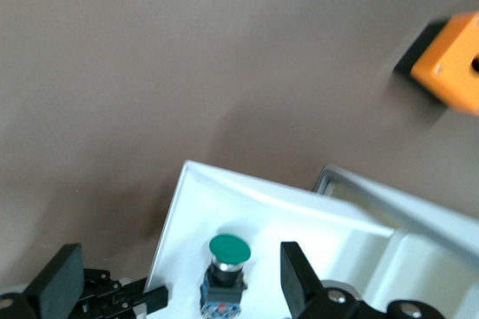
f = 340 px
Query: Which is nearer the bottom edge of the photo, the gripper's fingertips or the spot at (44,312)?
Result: The spot at (44,312).
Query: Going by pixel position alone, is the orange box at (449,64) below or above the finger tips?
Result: Above.
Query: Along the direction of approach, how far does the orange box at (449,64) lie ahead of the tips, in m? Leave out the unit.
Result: 0.183
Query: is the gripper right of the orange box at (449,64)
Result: Nope.
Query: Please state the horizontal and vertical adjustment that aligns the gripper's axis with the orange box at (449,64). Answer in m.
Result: right 0.261; up 0.101
